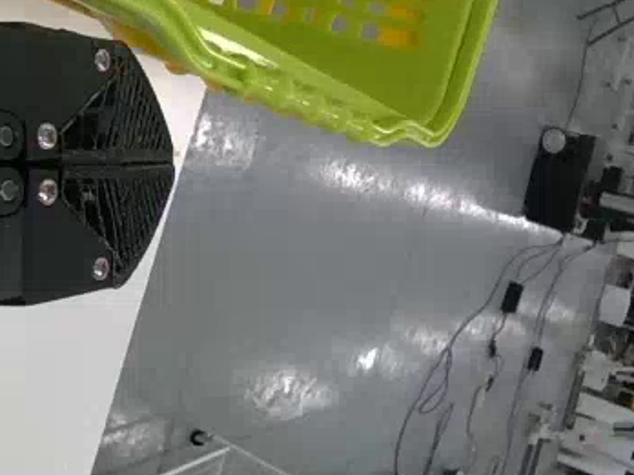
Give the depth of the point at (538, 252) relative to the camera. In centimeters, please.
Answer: 491.1 cm
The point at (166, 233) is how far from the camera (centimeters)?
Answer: 163.3 cm
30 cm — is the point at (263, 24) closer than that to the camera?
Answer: No
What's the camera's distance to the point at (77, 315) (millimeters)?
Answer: 487 mm
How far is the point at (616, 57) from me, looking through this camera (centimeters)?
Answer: 533.6 cm
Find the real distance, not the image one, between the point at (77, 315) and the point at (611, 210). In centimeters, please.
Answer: 413.7 cm
